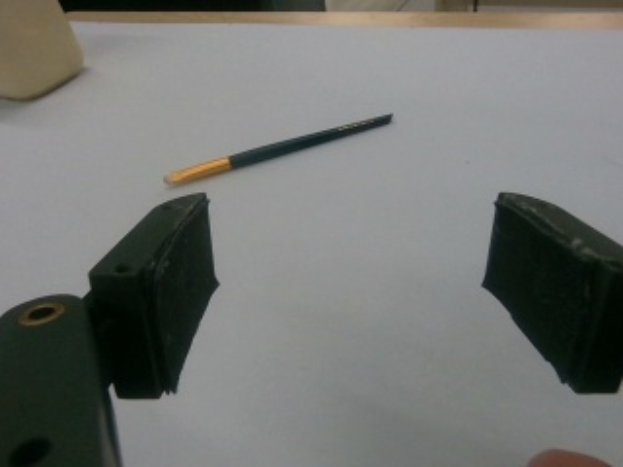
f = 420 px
The z-distance from the camera to the point at 588,181 is 0.203 meters.
Comparing the point at 612,86 with the point at 291,384, the nearer to the camera is the point at 291,384.
Of the pair the pencil at pixel 285,148 and the point at 390,49, the one farther out is the point at 390,49.
The direct distance between the point at 612,86 and the pencil at pixel 285,148 works out to 0.210 meters.
The cup at pixel 0,45 is at a depth of 0.347 meters.
